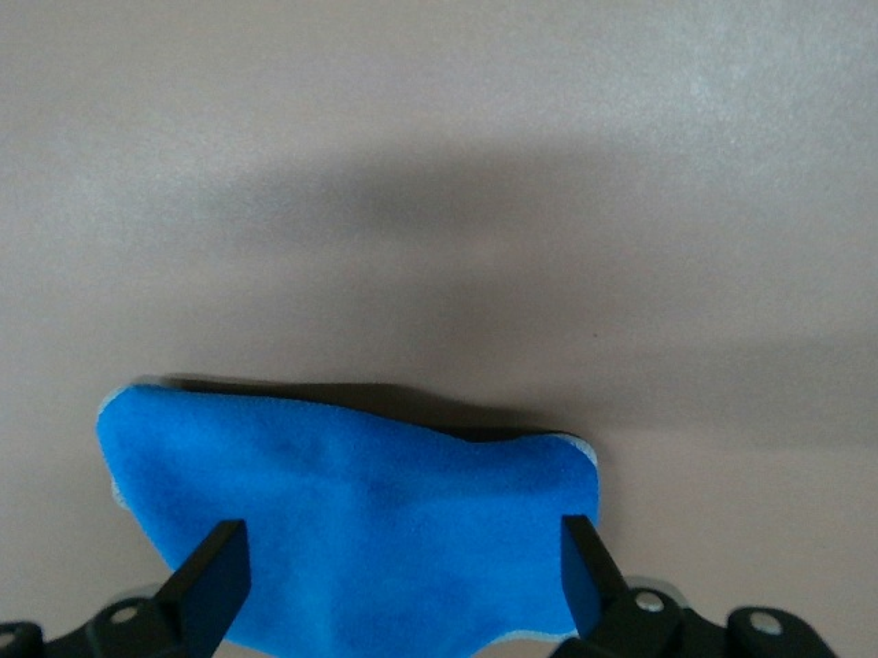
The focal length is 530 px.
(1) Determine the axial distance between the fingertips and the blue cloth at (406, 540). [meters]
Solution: 0.051 meters along the approach axis.
